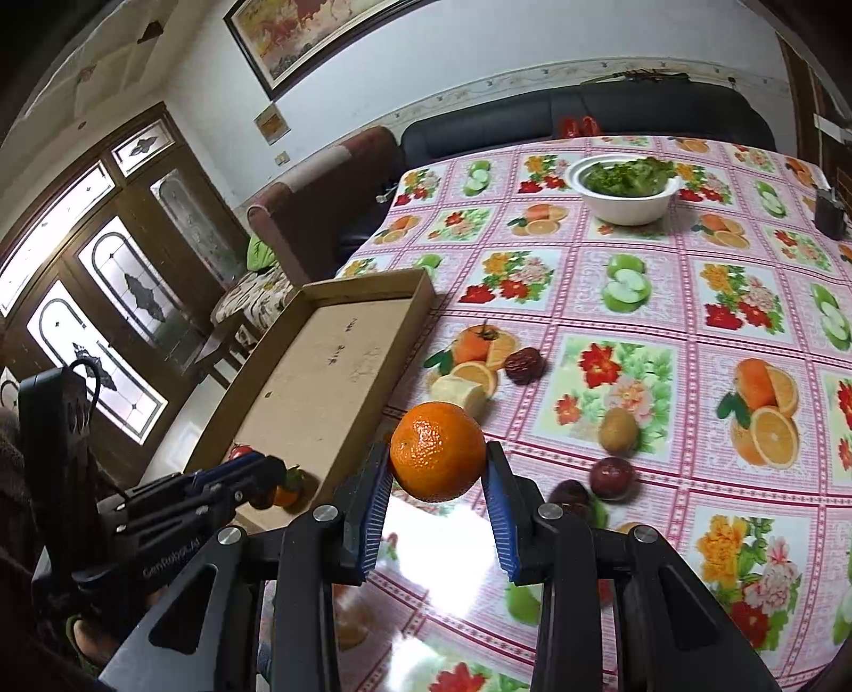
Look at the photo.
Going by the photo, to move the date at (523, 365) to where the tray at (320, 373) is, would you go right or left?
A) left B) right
A
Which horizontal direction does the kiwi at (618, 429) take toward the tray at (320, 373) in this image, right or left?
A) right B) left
B
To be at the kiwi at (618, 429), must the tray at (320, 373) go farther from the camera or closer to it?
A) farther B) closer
B
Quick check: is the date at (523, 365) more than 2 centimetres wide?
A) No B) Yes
B
